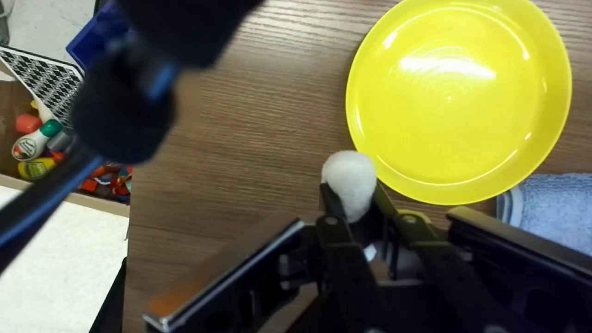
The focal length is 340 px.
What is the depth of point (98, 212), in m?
1.05
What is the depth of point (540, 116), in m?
0.30
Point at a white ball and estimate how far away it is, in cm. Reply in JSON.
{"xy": [349, 180], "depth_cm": 15.5}
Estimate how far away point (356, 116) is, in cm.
29.9
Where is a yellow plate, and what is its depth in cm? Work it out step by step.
Location: (448, 106)
Edge pixels: (345, 102), (570, 102)
Span in the image = 570 - 345 = 225 px
Physical span: about 18.6 cm
Depth = focal length * physical span / span in the image = 340 * 18.6 / 225 = 28.1 cm
